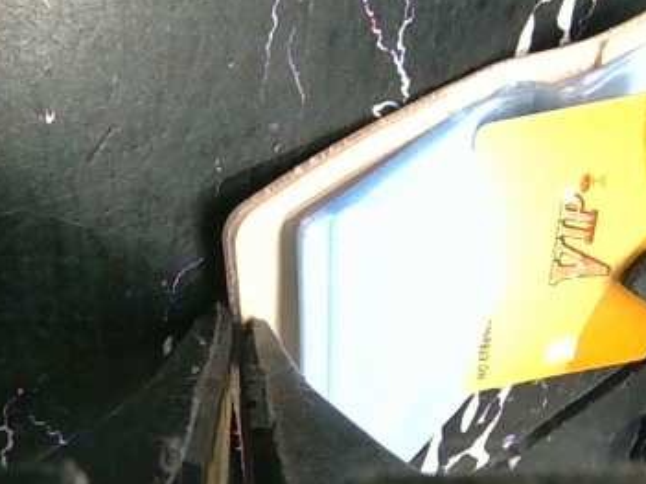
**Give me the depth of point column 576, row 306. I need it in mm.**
208 mm

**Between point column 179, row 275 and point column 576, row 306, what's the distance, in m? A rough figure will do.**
0.11 m

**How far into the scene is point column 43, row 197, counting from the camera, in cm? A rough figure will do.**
11 cm

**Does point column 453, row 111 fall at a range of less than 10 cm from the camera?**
No

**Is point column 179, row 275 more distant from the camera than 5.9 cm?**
Yes

